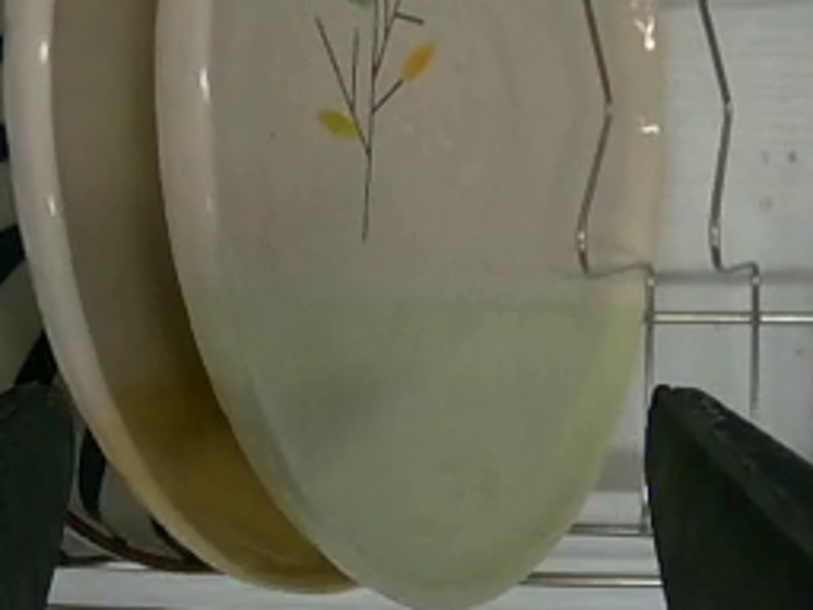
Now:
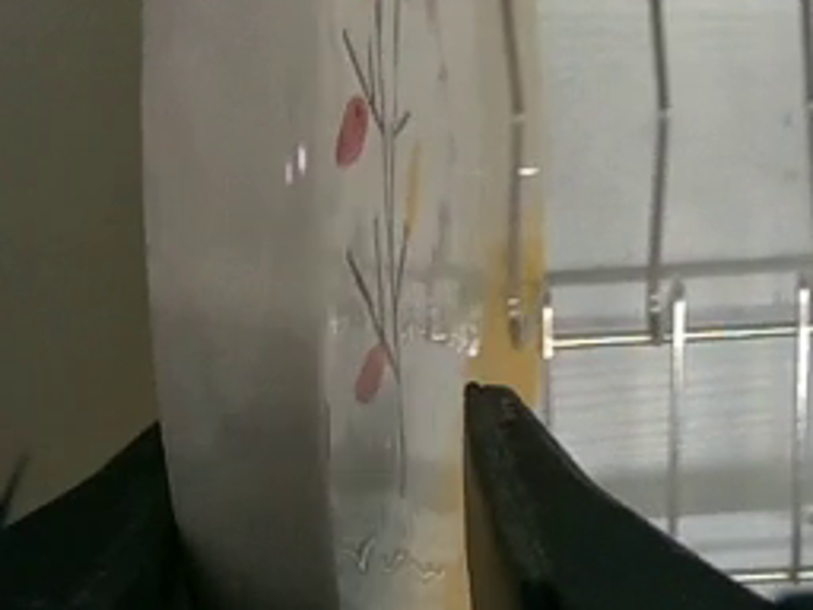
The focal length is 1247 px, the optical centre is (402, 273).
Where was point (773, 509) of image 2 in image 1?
hidden
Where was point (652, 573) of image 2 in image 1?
on the gripper
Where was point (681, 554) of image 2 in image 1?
on the gripper
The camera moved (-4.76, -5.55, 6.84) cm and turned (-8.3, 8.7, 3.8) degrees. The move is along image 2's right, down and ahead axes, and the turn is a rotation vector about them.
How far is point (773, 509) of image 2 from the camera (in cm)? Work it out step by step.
In image 1: hidden, so can't triangulate
Estimated depth ≈ 32.3 cm
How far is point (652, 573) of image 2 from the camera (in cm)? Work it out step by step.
In image 1: it moves with the camera, so can't triangulate
Estimated depth ≈ 8.8 cm
